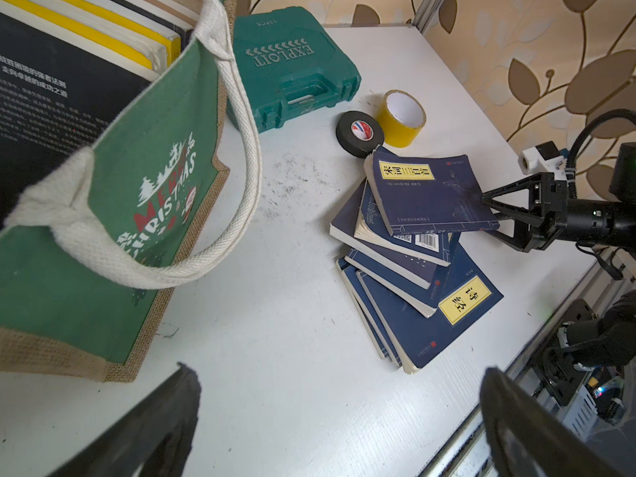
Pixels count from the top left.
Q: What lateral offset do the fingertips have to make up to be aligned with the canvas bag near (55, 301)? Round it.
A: 14 centimeters to the left.
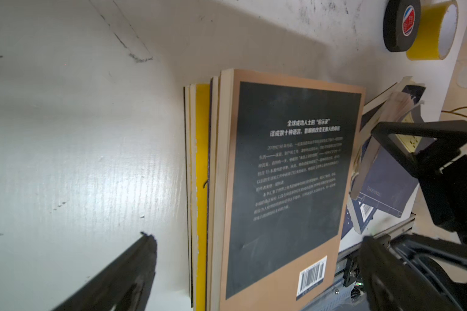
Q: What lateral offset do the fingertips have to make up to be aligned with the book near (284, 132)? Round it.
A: 2 centimeters to the right.
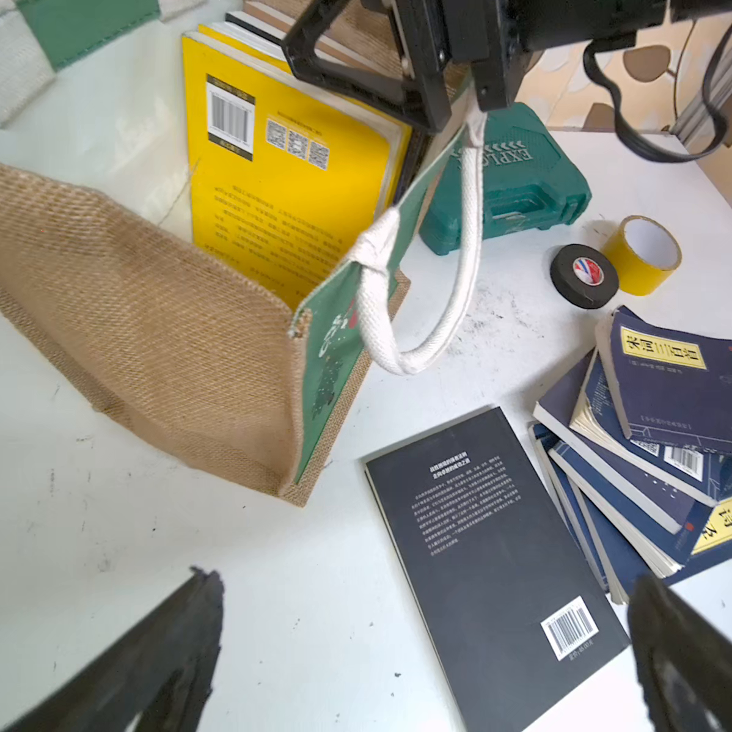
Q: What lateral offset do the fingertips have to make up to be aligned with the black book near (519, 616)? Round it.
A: 8 centimeters to the right.
